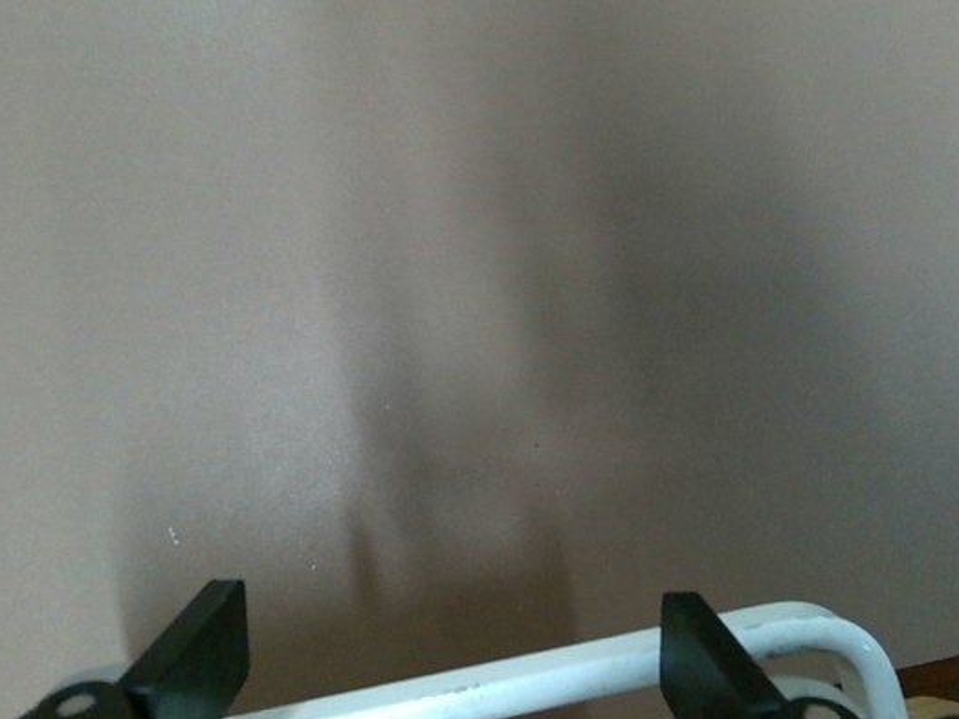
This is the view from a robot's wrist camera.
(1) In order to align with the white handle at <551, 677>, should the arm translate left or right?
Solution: right
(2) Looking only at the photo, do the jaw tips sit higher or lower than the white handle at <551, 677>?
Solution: higher
